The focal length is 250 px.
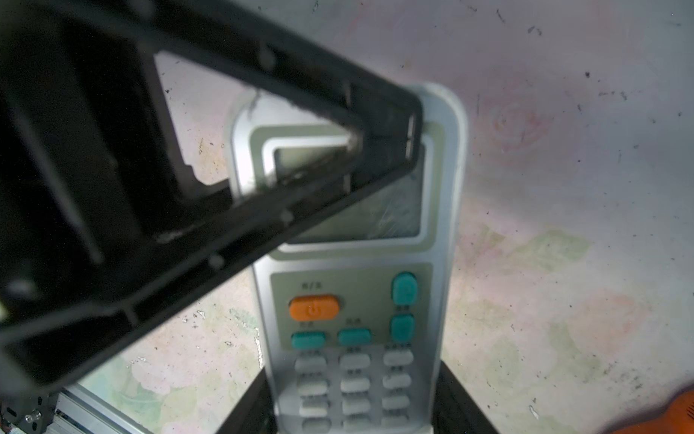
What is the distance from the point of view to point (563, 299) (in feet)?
0.61

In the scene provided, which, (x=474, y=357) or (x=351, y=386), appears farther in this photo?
(x=474, y=357)

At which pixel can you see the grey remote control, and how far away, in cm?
(351, 291), 7.0 cm

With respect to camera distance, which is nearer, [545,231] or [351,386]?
[351,386]

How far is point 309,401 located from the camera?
0.253 feet

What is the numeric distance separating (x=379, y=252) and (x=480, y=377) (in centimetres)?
20.1

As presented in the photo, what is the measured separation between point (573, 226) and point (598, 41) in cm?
11.7

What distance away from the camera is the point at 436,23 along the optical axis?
7.57 inches

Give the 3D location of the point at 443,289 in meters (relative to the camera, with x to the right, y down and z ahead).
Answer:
(0.028, 0.020, 0.072)

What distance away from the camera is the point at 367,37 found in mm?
203

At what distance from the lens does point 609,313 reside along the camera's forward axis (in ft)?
0.59

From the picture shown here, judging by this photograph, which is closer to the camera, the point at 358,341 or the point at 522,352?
the point at 358,341

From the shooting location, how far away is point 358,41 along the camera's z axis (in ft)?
0.67

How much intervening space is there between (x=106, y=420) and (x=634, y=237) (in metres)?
0.53

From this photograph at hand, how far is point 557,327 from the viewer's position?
0.19 metres

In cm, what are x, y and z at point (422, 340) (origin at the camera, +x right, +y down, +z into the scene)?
(2.3, 3.5, 7.4)

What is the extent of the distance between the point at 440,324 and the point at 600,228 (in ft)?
0.61

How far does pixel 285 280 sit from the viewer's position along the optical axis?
6.9cm
